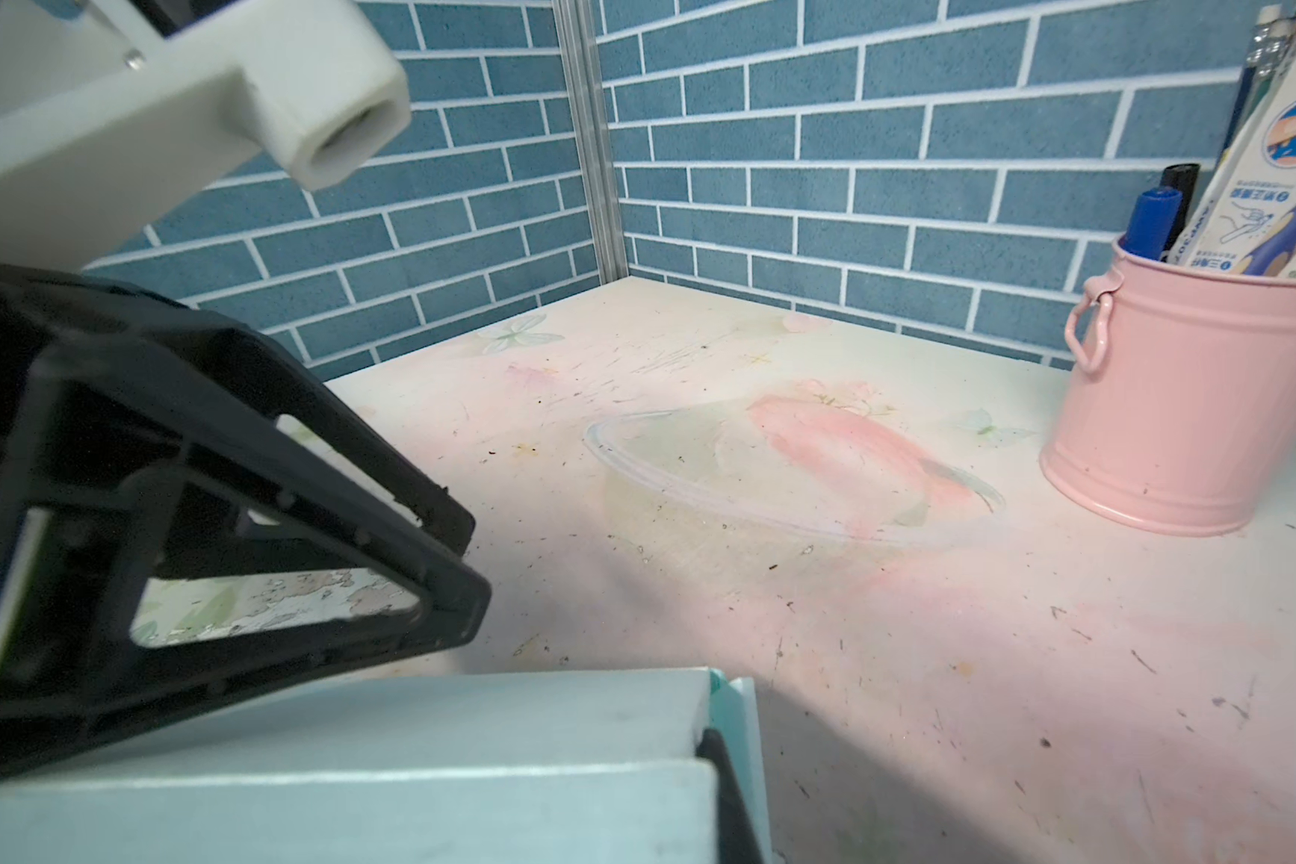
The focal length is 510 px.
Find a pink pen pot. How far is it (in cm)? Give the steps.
Pixel: (1212, 359)
Edge pixels: (1184, 535), (1234, 275)
Apparent size = √((1234 - 1184)² + (535 - 275)²) = 265 px
Actual size ≈ 11.7 cm
Depth = focal length · actual size / apparent size = 510 · 11.7 / 265 = 22.5 cm
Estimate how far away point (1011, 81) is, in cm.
36.1
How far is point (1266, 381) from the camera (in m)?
0.21
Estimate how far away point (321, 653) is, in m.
0.10
